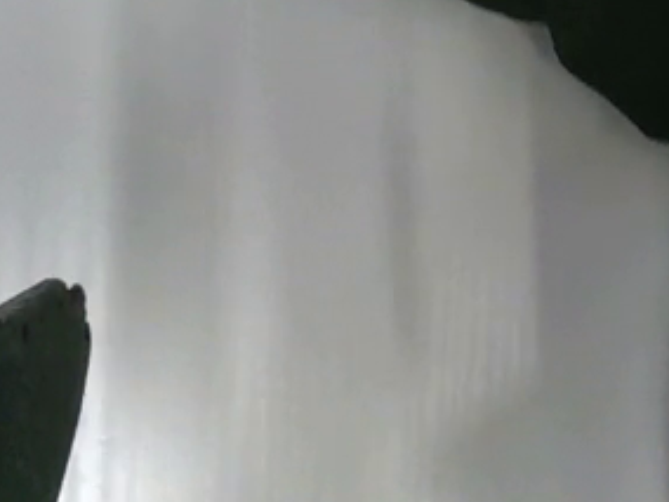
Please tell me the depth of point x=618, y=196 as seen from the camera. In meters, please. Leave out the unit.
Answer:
0.234
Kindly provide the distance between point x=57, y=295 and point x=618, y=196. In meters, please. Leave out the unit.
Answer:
0.142
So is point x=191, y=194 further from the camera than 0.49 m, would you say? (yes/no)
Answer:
No
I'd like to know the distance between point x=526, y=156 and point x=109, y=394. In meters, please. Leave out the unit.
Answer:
0.107
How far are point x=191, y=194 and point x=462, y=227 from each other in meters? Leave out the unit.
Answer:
0.061
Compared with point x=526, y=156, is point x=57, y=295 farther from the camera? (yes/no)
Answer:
No
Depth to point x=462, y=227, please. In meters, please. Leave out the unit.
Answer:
0.232
